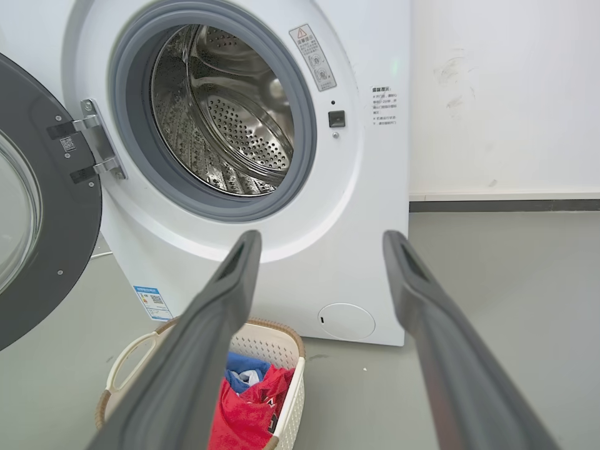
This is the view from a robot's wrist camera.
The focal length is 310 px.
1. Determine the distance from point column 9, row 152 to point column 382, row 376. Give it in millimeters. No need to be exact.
707
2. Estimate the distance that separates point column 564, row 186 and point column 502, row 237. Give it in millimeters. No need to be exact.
266
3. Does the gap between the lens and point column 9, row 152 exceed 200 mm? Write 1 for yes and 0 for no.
1
